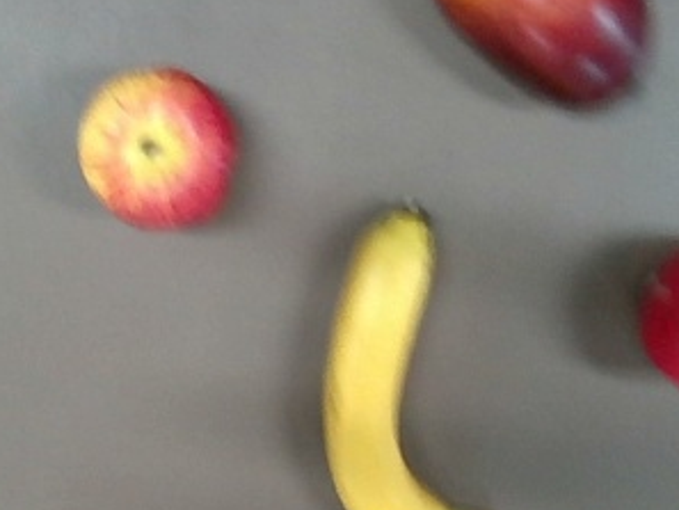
<question>How far away does the banana near 385,394 sit from the point where this was shot? Use a full sentence.</question>
<answer>The camera sees the banana near 385,394 at a depth of 43.9 cm.</answer>
<question>Give an estimate of the distance between the banana near 385,394 and the apple near 156,149. Use a full sentence.</question>
<answer>Taking depth into account, the banana near 385,394 and the apple near 156,149 are 16.2 cm apart.</answer>
<question>Work out how far the apple near 156,149 is from the camera's viewpoint. Use a full sentence.</question>
<answer>The apple near 156,149 is at a depth of 38.4 cm.</answer>
